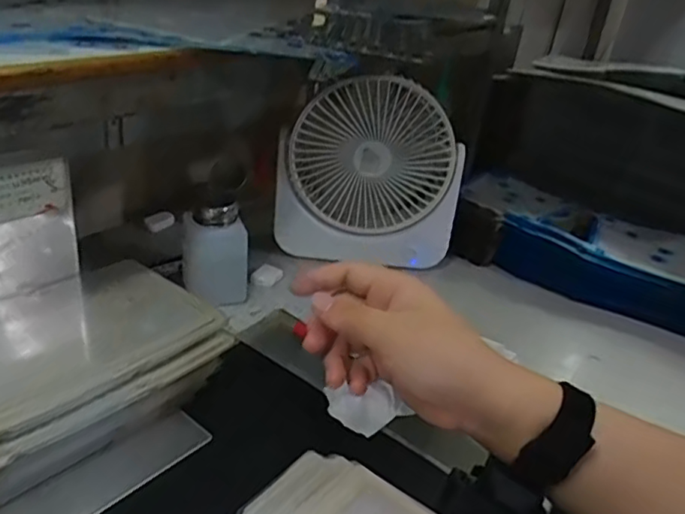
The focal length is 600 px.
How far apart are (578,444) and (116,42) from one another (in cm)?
35.2

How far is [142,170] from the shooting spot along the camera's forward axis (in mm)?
745

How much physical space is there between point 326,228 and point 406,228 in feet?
0.287

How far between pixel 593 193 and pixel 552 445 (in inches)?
19.35

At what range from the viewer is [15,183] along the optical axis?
419 millimetres

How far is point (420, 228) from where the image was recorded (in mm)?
654

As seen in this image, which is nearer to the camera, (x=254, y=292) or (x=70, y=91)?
(x=70, y=91)

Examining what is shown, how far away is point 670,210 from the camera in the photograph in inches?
28.54

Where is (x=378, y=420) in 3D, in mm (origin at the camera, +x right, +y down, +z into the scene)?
(28, 127, 466)

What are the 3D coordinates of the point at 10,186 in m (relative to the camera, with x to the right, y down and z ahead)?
(-0.230, -0.049, 0.417)

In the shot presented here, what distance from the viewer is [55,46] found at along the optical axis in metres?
0.331

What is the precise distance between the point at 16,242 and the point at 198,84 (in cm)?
18.1

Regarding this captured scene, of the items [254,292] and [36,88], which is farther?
[254,292]

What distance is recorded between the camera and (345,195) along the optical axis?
25.28 inches

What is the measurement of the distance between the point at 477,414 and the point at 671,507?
117 millimetres

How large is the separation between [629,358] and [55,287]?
20.47 inches

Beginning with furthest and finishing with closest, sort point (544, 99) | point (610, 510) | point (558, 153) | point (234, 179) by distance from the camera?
point (558, 153)
point (544, 99)
point (234, 179)
point (610, 510)

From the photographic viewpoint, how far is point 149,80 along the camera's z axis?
35.4cm

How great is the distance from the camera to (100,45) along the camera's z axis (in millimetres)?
342

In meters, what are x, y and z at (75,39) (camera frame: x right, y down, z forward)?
(-0.152, -0.124, 0.342)

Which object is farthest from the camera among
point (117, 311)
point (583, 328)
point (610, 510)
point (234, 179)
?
point (583, 328)

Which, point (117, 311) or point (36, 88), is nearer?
point (36, 88)

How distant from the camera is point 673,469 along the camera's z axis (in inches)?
13.50
